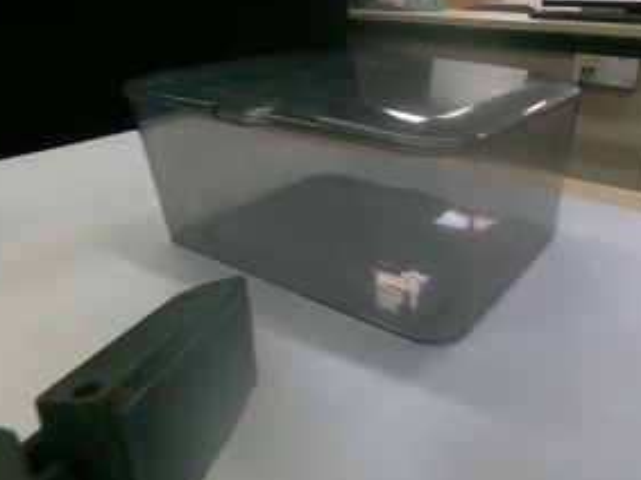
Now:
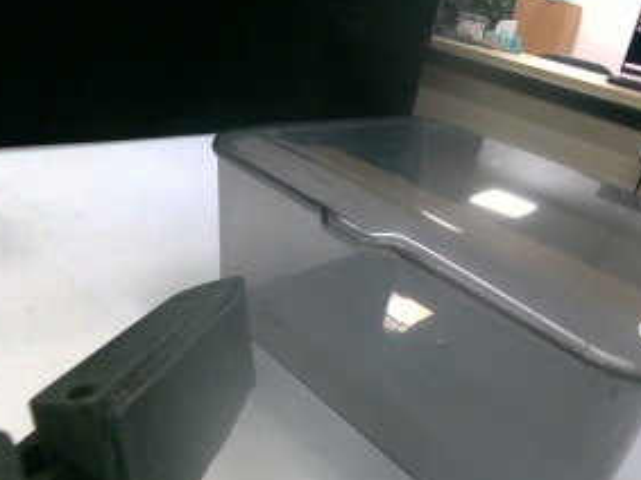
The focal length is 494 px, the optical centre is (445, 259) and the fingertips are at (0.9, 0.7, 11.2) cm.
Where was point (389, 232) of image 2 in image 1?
[263, 107]
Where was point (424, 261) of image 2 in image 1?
[291, 121]
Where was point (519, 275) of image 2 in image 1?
[366, 111]
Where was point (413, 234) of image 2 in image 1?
[284, 105]
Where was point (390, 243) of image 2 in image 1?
[265, 117]
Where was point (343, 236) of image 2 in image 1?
[233, 125]
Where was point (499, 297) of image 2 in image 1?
[342, 126]
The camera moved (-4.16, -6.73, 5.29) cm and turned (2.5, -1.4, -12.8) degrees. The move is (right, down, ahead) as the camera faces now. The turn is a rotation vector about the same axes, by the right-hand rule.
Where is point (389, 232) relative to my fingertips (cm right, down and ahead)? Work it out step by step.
Same point in image 1: (263, 107)
Lens distortion: small
Corrected for the turn = (263, 107) rotated by (-2.5, 1.4, 12.8) degrees = (314, 97)
Shift in y = 97 - 232 = -135 px
Pixels from centre = 97 - 259 = -162 px
Depth = (focal length * move down - pixels from centre * move ahead) / shift = (494 * (-6.73) - (-162) * 5.29) / (-135) = (-3324.62 - (-856.98)) / (-135) = -2467.64 / (-135) = 18.3 cm
Right of the camera = (x - centre x) * depth / focal length = (389 - 445) * 18.3 / 494 = -2.1 cm
Down from the camera = (y - centre y) * depth / focal length = (232 - 259) * 18.3 / 494 = -1.0 cm
Offset = (right, down, depth) - fingertips = (-2.1, -1.0, 18.3) - (0.9, 0.7, 11.2) = (-3.0, -1.7, 7.1) cm
Between the fingers? no
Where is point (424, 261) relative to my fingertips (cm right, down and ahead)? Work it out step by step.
Same point in image 1: (291, 121)
Lens distortion: small
Corrected for the turn = (291, 121) rotated by (-2.5, 1.4, 12.8) degrees = (337, 116)
Shift in y = 116 - 261 = -145 px
Pixels from centre = 116 - 259 = -143 px
Depth = (focal length * move down - pixels from centre * move ahead) / shift = (494 * (-6.73) - (-143) * 5.29) / (-145) = (-3324.62 - (-756.47)) / (-145) = -2568.15 / (-145) = 17.7 cm
Right of the camera = (x - centre x) * depth / focal length = (424 - 445) * 17.7 / 494 = -0.8 cm
Down from the camera = (y - centre y) * depth / focal length = (261 - 259) * 17.7 / 494 = 0.1 cm
Offset = (right, down, depth) - fingertips = (-0.8, 0.1, 17.7) - (0.9, 0.7, 11.2) = (-1.7, -0.6, 6.5) cm
Between the fingers? no
